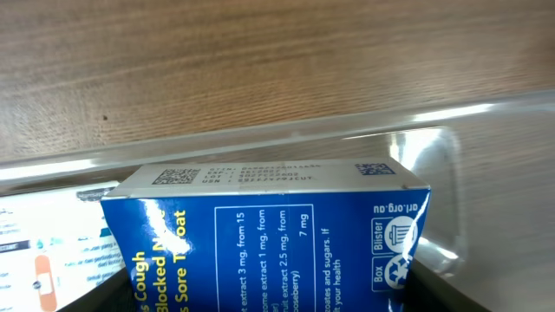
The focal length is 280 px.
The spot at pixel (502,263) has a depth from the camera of 0.213 m.
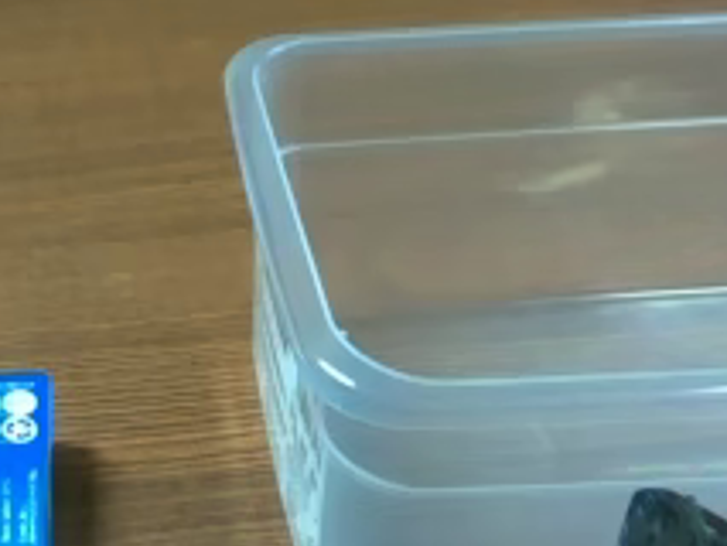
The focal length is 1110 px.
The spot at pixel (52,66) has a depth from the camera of 0.463 m.
